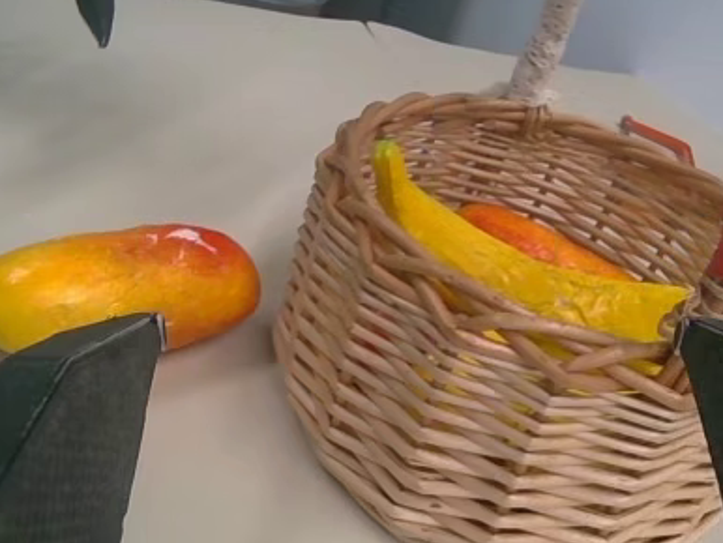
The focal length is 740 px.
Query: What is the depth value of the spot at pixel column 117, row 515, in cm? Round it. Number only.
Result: 8
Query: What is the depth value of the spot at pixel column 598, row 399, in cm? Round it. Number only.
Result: 20
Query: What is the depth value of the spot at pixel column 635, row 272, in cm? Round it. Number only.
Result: 38
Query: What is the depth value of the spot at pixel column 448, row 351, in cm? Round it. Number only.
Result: 21
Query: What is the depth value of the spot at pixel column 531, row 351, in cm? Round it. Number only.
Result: 20
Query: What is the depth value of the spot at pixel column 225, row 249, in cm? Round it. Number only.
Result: 29
